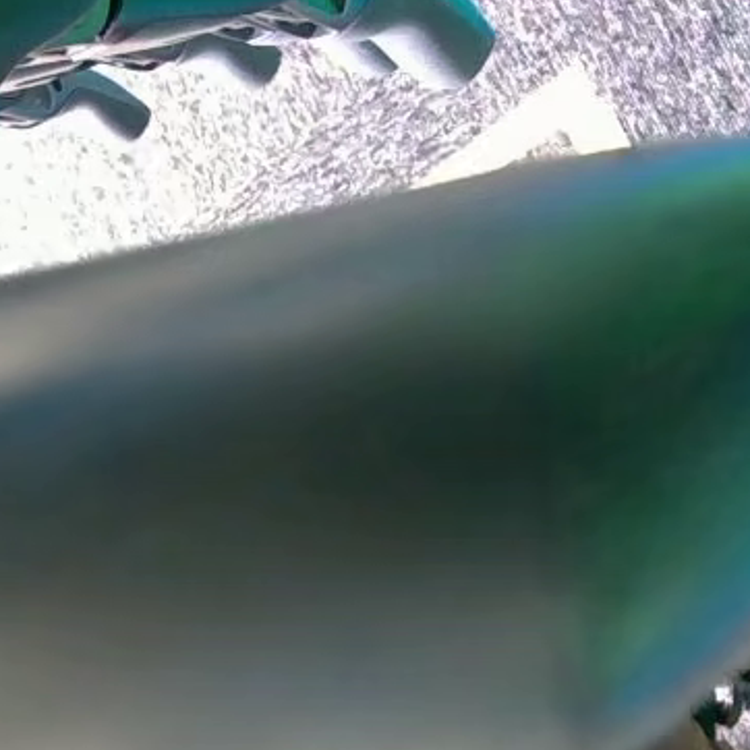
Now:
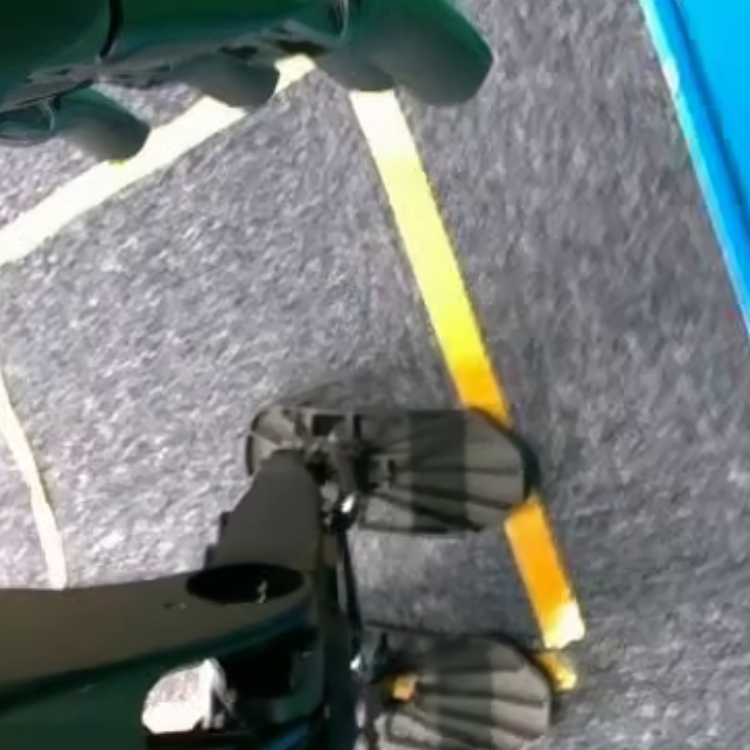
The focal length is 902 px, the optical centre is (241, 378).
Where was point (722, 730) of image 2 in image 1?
out of view
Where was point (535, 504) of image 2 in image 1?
out of view
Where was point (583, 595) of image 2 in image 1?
out of view
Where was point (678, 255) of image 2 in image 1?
out of view
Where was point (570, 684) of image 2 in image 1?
out of view
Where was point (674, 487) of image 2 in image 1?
out of view
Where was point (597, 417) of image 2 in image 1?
out of view
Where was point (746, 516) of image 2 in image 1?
out of view
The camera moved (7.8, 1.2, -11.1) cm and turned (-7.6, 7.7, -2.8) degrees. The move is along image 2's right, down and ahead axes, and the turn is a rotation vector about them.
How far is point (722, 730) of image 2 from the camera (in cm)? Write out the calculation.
Match in image 1: out of view, so can't triangulate
Depth ~ 63.1 cm
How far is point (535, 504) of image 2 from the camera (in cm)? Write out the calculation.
Match in image 1: out of view, so can't triangulate
Depth ~ 69.2 cm
